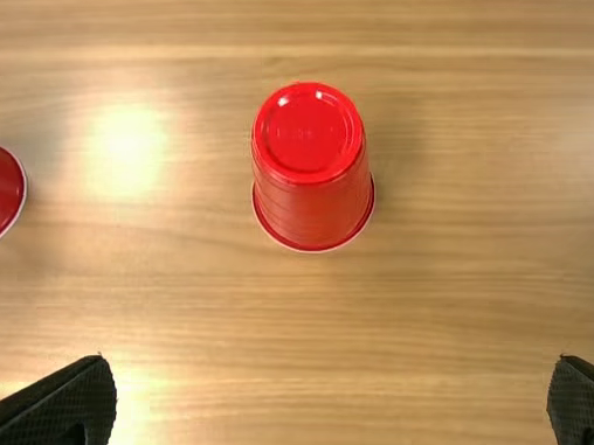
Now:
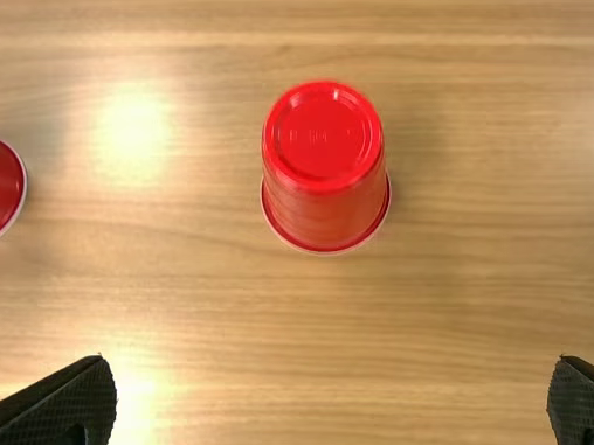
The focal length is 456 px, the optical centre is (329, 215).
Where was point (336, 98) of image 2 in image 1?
[319, 97]
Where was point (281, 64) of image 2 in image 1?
[271, 75]
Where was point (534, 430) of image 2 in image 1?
[519, 419]
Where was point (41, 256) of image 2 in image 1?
[39, 257]
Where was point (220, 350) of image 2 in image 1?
[212, 346]
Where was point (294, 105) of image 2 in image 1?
[281, 104]
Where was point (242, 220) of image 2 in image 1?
[234, 221]
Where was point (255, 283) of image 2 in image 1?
[246, 280]
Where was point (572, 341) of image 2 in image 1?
[551, 332]
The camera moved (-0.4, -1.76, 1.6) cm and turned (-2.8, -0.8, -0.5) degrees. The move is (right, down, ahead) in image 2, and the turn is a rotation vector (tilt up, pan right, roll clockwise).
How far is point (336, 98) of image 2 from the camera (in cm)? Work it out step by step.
Match in image 1: (319, 97)
Lens distortion: small
Without the rotation = (319, 97) rotated by (2.8, 0.8, 0.5) degrees = (326, 73)
Parallax in y = 73 − 98 = -25 px
Pixels from centre = 73 − 215 = -142 px
Depth = (focal length × move down − pixels from centre × move ahead) ÷ parallax = (456 × (-1.76) − (-142) × 1.6) ÷ (-25) = (-802.56 − (-227.2)) ÷ (-25) = -575.36 ÷ (-25) = 23.0 cm
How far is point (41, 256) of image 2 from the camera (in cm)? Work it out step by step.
Match in image 1: (39, 257)
Lens distortion: small
Without the rotation = (39, 257) rotated by (2.8, 0.8, 0.5) degrees = (49, 232)
Parallax in y = 232 − 256 = -24 px
Pixels from centre = 232 − 215 = 17 px
Depth = (focal length × move down − pixels from centre × move ahead) ÷ parallax = (456 × (-1.76) − 17 × 1.6) ÷ (-24) = (-802.56 − 27.2) ÷ (-24) = -829.76 ÷ (-24) = 34.6 cm
